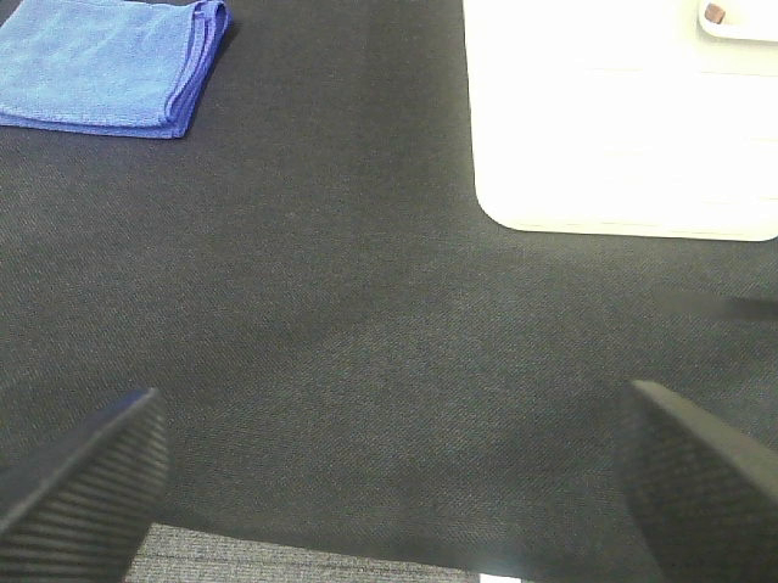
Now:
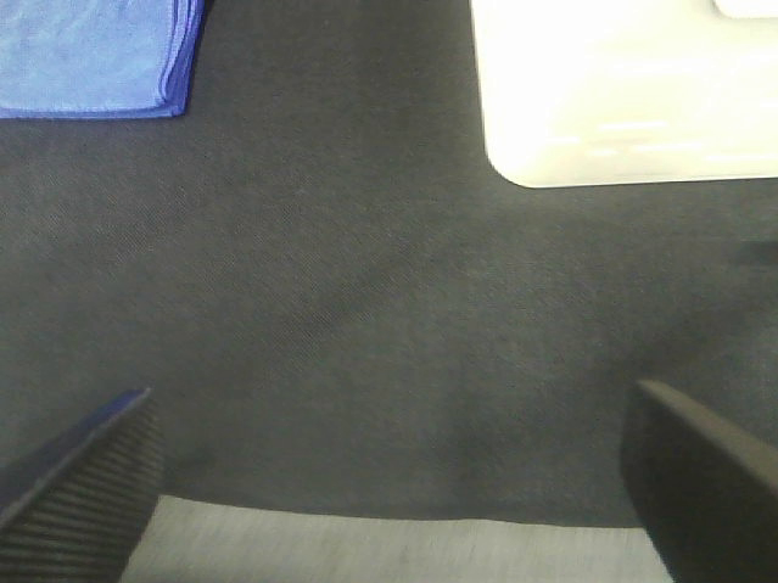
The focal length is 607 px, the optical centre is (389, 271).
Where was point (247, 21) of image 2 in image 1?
[257, 67]
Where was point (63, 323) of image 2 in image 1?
[24, 318]
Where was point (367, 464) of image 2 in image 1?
[331, 487]
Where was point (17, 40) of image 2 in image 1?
[32, 58]
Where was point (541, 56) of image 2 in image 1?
[540, 67]
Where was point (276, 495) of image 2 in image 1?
[228, 515]
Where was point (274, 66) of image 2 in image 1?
[278, 106]
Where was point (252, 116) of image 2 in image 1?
[251, 145]
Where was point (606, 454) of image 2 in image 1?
[588, 494]
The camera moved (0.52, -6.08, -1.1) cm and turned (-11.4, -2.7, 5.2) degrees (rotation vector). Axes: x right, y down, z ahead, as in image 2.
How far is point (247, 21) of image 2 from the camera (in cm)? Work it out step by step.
In image 1: (257, 67)
Lens distortion: small
Without the rotation = (257, 67) rotated by (11.4, 2.7, -5.2) degrees = (251, -63)
Shift in y = -63 - 21 = -84 px
Pixels from centre = -63 - 271 = -334 px
Depth = (focal length * move down - pixels from centre * move ahead) / shift = (607 * (-6.08) - (-334) * (-1.1)) / (-84) = (-3690.56 - 367.4) / (-84) = -4057.96 / (-84) = 48.3 cm
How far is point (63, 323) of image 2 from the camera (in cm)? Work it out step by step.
In image 1: (24, 318)
Lens distortion: small
Without the rotation = (24, 318) rotated by (11.4, 2.7, -5.2) degrees = (62, 228)
Shift in y = 228 - 323 = -95 px
Pixels from centre = 228 - 271 = -43 px
Depth = (focal length * move down - pixels from centre * move ahead) / shift = (607 * (-6.08) - (-43) * (-1.1)) / (-95) = (-3690.56 - 47.3) / (-95) = -3737.86 / (-95) = 39.3 cm
